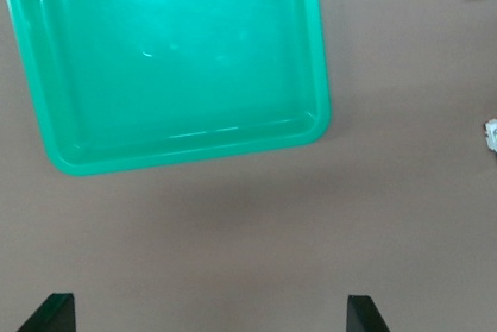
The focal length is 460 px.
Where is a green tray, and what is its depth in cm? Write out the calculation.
Location: (167, 37)
Edges: (23, 64), (320, 17)
Span in the image = sqrt((320 - 23)^2 + (64 - 17)^2) = 301 px
True span: about 33.4 cm
Depth = focal length * true span / span in the image = 460 * 33.4 / 301 = 51.0 cm
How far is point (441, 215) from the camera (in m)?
0.575
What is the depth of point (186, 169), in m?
0.567
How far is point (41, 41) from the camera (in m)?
0.523
